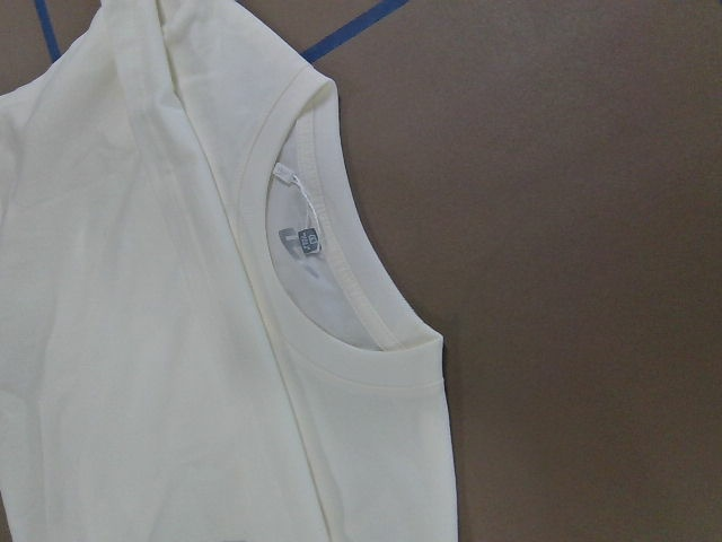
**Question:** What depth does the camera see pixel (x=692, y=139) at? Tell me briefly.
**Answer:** The depth of pixel (x=692, y=139) is 25.0 cm.

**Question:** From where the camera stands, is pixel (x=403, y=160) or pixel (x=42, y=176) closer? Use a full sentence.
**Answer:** Looking at pixel (x=403, y=160) and pixel (x=42, y=176), what sits nearer the lens is pixel (x=403, y=160).

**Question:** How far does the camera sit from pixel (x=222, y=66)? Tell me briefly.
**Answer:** Pixel (x=222, y=66) lies at roughly 34.1 cm from the camera.

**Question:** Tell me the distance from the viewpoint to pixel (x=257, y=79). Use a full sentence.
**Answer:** From the viewpoint of this photo, pixel (x=257, y=79) is 32.9 cm away.

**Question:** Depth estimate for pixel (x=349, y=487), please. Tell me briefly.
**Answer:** The scene depth at pixel (x=349, y=487) is 29.3 cm.

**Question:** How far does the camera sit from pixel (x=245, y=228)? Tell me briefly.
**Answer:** Measured from the camera, pixel (x=245, y=228) is 33.0 cm away.

